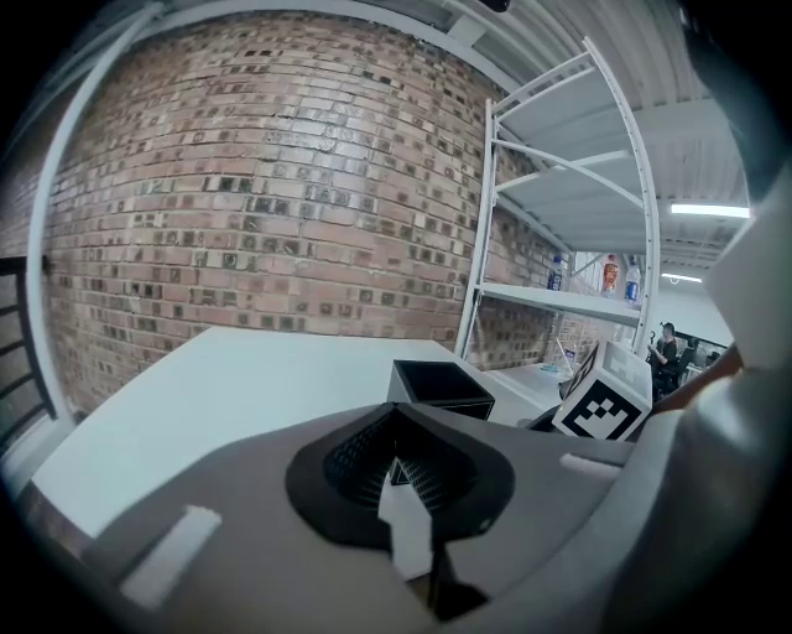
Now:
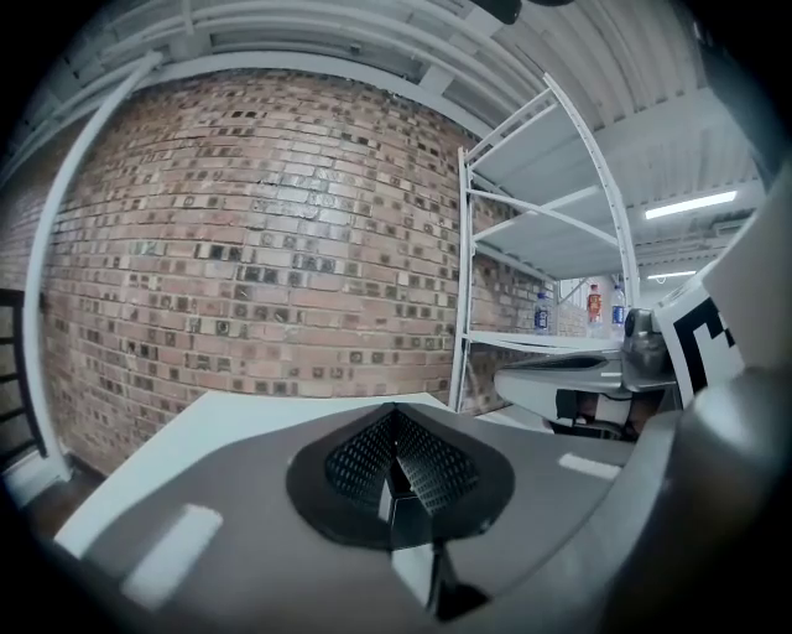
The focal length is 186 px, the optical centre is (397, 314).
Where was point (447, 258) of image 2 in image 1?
[466, 205]
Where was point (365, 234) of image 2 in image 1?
[383, 170]
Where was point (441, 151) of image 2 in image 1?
[467, 100]
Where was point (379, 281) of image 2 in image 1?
[394, 220]
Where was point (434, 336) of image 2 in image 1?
[446, 284]
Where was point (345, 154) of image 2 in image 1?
[366, 91]
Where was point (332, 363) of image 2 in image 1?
[341, 300]
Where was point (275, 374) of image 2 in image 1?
[282, 309]
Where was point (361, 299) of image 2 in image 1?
[375, 236]
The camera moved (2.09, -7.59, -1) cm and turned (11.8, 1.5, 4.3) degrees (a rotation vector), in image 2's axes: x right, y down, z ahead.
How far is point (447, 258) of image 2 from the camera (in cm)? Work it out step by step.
Match in image 1: (466, 205)
Lens distortion: too large to triangulate
Depth by eye ≈ 80.8 cm
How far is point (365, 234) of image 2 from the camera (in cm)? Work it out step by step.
Match in image 1: (383, 170)
Lens distortion: too large to triangulate
Depth by eye ≈ 66.0 cm
